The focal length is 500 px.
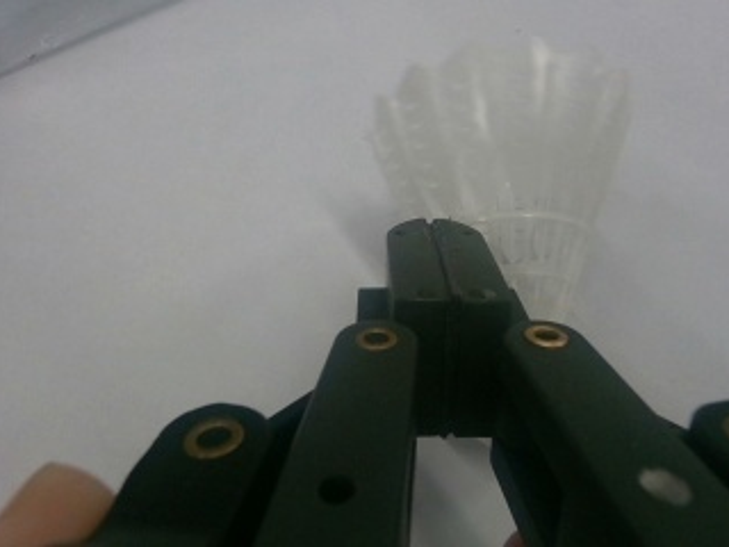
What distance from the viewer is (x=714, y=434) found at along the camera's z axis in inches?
2.23

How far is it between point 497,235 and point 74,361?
11.9 cm

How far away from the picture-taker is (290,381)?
0.13m

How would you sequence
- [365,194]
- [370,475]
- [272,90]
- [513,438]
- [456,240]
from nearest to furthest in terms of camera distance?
[370,475], [513,438], [456,240], [365,194], [272,90]

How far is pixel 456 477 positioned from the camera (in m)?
0.11

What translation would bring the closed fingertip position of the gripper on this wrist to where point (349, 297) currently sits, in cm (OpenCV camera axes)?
(-2.0, -0.2, 2.7)

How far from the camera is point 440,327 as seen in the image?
8.4cm

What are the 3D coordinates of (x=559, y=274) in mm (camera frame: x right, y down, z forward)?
(50, 0, 125)

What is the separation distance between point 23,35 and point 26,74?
2.3cm

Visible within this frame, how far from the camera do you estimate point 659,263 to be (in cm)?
13.4

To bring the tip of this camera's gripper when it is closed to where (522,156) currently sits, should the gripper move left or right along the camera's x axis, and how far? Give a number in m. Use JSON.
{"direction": "right", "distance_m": 0.033}

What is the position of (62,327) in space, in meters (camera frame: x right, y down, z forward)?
(-0.083, 0.015, 0.142)

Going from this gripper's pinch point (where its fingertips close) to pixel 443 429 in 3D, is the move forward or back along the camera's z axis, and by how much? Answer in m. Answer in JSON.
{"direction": "back", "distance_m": 0.026}

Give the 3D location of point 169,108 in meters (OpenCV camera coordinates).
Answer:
(-0.071, -0.061, 0.186)

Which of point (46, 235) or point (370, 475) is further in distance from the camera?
point (46, 235)

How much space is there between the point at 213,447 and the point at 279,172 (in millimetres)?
117

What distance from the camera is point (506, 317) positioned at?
81mm

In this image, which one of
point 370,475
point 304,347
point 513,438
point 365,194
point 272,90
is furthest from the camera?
point 272,90

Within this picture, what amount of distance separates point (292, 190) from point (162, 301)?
52 millimetres

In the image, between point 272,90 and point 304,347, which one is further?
point 272,90

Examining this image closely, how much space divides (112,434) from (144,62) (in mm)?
147

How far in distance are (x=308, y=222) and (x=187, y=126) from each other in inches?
2.53

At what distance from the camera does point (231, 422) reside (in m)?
0.06

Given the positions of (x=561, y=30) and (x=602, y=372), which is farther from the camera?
(x=561, y=30)

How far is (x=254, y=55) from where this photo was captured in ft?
0.65

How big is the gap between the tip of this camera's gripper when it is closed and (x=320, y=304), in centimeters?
3.9

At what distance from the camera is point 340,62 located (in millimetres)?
192
